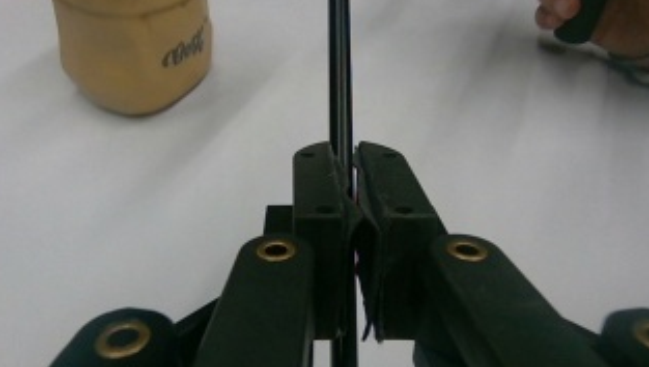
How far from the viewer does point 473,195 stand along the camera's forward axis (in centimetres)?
24.0

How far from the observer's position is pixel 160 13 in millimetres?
213

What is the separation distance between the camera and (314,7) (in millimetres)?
349

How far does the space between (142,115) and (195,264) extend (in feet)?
0.34

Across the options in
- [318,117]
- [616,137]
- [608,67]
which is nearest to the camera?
[318,117]

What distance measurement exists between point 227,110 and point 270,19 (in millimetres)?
105

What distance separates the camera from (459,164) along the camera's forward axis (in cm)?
25.5

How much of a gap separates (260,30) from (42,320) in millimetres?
230

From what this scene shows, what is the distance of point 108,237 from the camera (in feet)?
0.65

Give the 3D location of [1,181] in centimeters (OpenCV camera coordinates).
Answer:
(-15.5, -0.1, 20.9)

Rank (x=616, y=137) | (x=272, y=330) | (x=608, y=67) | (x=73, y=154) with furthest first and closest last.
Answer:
(x=608, y=67)
(x=616, y=137)
(x=73, y=154)
(x=272, y=330)

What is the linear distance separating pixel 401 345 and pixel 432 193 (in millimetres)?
86

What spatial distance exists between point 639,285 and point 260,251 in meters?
0.22

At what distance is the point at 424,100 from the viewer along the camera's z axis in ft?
0.95

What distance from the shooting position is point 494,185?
0.811ft

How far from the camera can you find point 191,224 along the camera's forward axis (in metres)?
0.21

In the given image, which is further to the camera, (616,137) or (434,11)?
(434,11)

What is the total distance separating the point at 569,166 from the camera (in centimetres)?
26.4

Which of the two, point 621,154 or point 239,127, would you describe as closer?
point 239,127

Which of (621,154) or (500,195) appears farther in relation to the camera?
(621,154)

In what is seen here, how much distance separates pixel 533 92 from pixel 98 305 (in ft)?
0.95

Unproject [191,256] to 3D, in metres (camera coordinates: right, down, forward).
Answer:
(-0.059, 0.032, 0.197)

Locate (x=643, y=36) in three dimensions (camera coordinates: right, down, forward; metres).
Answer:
(0.210, -0.096, 0.303)
